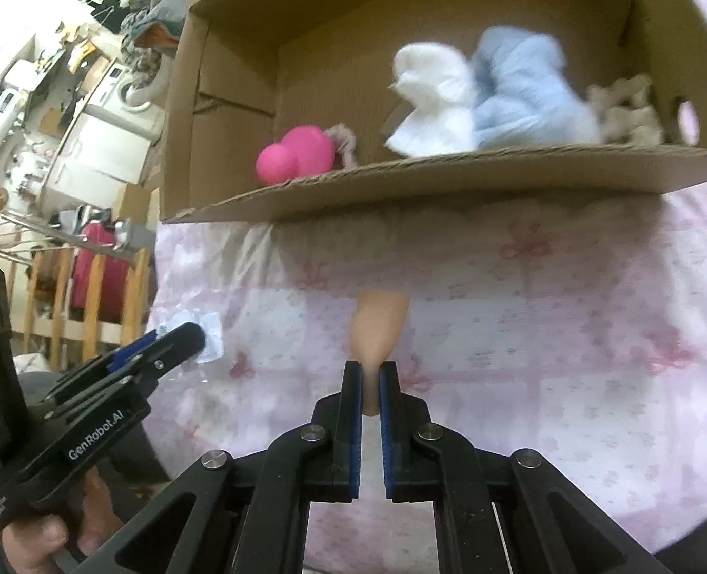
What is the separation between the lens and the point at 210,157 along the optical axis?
0.196 metres

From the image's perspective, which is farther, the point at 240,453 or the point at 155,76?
the point at 155,76

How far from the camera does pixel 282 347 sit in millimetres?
203

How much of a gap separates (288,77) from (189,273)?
0.207m

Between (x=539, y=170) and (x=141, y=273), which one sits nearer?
(x=539, y=170)

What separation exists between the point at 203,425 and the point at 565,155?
0.289 m

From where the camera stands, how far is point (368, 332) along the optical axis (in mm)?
125

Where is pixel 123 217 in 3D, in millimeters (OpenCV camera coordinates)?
(-1503, -454, 1629)

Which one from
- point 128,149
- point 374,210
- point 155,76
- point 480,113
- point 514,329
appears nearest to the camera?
point 480,113

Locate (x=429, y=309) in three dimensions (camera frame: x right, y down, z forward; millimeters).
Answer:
(39, 11, 157)

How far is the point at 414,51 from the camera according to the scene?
0.106 m

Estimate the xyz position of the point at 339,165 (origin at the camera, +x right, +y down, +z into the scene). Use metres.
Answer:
(-0.010, -0.081, 0.200)

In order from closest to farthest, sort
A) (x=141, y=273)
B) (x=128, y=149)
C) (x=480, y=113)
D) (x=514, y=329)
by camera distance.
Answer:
(x=480, y=113)
(x=514, y=329)
(x=141, y=273)
(x=128, y=149)

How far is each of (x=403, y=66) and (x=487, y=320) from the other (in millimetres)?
123

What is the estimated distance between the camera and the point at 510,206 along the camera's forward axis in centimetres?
14.3

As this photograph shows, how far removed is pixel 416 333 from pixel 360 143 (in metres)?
0.128

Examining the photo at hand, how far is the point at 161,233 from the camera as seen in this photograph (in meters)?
0.354

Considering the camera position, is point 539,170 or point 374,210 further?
point 374,210

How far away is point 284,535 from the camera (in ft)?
0.144

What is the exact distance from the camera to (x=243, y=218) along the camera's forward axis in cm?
21.0

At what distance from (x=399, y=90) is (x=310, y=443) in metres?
0.130

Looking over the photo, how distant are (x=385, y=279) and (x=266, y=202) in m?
0.077

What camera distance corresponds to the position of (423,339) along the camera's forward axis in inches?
6.13
